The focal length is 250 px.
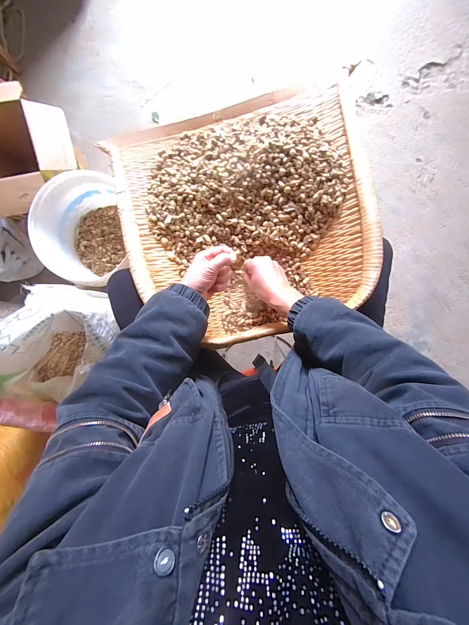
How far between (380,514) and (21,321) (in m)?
0.623

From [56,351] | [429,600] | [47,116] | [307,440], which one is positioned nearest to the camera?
[429,600]

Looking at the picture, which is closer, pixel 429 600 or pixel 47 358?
pixel 429 600

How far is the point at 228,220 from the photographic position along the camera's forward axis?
54.9 cm

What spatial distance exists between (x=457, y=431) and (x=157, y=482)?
0.264 metres

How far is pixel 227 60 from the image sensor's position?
1006mm

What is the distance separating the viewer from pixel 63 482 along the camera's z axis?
0.221 meters

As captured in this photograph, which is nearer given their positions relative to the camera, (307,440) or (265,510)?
(265,510)

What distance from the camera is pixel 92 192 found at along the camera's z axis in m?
0.792

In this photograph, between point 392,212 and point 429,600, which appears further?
point 392,212

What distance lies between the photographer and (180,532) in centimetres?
16.4

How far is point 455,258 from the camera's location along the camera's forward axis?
0.969 meters

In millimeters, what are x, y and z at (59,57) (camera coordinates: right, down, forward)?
(-702, -1024, 1016)

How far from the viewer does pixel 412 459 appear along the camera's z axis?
0.633 ft

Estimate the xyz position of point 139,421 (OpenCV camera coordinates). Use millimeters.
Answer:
(-121, 138, 320)

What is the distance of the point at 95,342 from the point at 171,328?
0.238 metres

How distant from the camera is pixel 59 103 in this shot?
101.1cm

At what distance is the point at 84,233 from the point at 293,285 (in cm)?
70.6

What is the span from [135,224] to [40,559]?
1.662ft

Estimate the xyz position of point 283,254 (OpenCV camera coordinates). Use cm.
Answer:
(11.0, -13.2, 57.1)

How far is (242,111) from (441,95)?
2.918 ft

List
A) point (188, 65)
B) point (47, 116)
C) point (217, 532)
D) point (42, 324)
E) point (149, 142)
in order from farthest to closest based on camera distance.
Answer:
point (188, 65) > point (47, 116) > point (149, 142) > point (42, 324) > point (217, 532)

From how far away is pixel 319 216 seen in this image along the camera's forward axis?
51.1 cm
